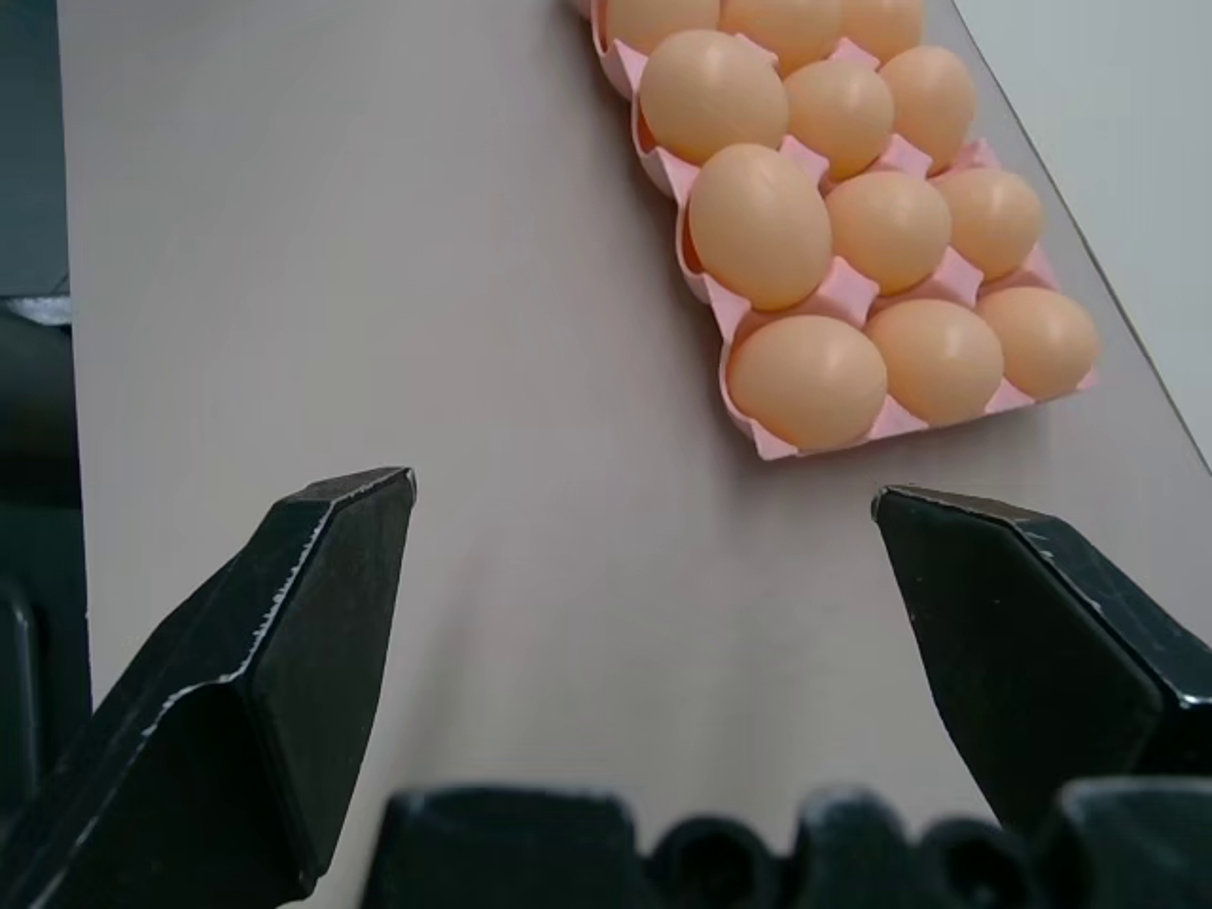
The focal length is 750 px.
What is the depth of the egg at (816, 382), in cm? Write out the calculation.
True size ≈ 4.2 cm
Edges: (745, 342), (875, 416)
Size in the image = √((875 − 745)² + (416 − 342)²) = 150 px
Depth = focal length × true size ÷ size in the image = 750 × 4.2 ÷ 150 = 21.0 cm
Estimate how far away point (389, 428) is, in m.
0.21
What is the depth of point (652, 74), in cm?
22.9
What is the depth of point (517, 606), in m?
0.19
